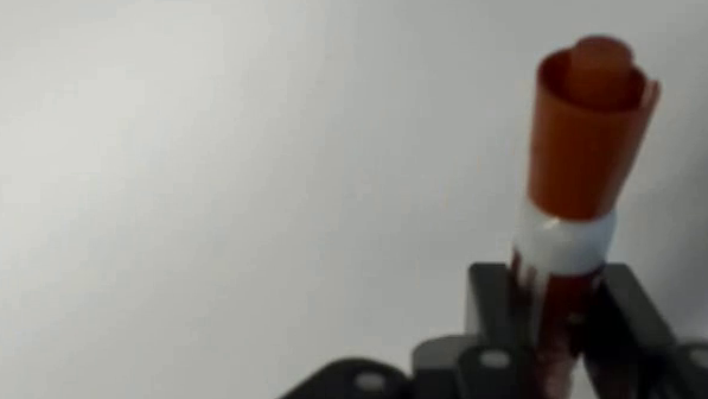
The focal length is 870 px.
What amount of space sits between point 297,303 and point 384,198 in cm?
4.2

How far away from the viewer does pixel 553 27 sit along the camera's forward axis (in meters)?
0.219

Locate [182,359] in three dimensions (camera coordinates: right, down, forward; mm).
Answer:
(-53, 49, 270)

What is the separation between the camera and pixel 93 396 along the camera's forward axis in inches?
11.08

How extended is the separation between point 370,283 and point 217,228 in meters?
0.048

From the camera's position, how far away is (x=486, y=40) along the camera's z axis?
224 millimetres

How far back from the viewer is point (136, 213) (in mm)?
262

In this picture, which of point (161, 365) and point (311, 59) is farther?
point (161, 365)

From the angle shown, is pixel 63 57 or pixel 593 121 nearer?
pixel 593 121

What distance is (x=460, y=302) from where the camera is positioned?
242 mm

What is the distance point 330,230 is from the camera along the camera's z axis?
0.812 ft

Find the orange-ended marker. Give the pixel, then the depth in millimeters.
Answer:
(569, 239), 146 millimeters

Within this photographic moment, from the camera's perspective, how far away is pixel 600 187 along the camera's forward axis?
0.137 m

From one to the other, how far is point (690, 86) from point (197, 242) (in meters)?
0.144

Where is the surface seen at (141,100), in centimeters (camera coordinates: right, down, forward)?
(-6.1, -2.8, 25.3)

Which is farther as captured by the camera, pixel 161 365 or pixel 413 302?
pixel 161 365

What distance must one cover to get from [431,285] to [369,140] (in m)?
0.044

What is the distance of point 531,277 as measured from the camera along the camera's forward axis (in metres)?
0.154
